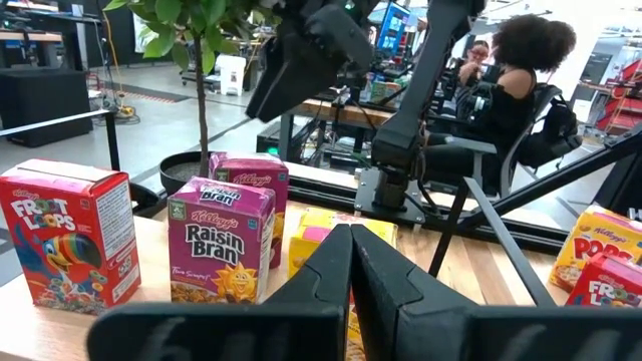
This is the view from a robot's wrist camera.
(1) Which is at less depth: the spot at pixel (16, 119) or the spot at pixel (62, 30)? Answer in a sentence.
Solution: Checking the spot at pixel (16, 119) against the spot at pixel (62, 30), the one with less depth is the spot at pixel (16, 119).
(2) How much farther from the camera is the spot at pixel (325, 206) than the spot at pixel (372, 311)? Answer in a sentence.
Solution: The depth offset of the spot at pixel (325, 206) relative to the spot at pixel (372, 311) is 0.54 metres.
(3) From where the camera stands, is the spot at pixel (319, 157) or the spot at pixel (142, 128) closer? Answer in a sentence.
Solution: In the depth comparison of the spot at pixel (319, 157) and the spot at pixel (142, 128), the closer one is the spot at pixel (319, 157).
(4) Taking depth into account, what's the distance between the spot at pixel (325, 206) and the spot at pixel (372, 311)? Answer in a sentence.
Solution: The distance separating the spot at pixel (325, 206) and the spot at pixel (372, 311) is roughly 0.54 metres.
